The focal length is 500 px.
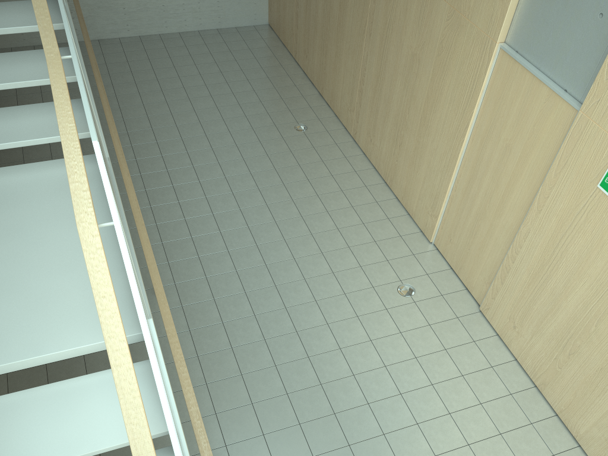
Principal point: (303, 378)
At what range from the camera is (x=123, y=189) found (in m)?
5.95

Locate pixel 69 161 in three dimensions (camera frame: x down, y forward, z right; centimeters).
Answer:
(-99, 230, -107)

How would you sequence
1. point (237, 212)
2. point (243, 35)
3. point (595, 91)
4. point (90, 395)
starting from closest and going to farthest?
1. point (90, 395)
2. point (595, 91)
3. point (237, 212)
4. point (243, 35)

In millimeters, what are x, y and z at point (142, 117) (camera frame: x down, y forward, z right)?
(-3558, 6858, -2192)

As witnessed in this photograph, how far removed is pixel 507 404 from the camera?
453cm

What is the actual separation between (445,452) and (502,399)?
2.69 feet

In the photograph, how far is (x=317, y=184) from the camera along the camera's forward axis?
6218 millimetres

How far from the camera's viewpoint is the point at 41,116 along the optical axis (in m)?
3.65

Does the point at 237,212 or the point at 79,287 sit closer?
the point at 79,287

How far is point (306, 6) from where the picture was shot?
716 cm

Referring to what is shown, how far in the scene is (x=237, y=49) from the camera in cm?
814

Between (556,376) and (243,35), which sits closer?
(556,376)

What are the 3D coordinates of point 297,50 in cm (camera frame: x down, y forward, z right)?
(-511, 784, -10)

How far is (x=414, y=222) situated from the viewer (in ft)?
19.4

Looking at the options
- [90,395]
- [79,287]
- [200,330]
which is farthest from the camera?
[200,330]

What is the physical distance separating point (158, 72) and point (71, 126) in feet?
20.4

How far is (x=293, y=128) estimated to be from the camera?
691cm

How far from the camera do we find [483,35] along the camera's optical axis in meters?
4.15

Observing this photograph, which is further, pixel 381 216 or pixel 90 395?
pixel 381 216

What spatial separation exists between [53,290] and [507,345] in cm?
396

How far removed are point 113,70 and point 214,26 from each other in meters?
2.13

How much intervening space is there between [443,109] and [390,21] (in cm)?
132

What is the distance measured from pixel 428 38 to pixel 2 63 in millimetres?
3707
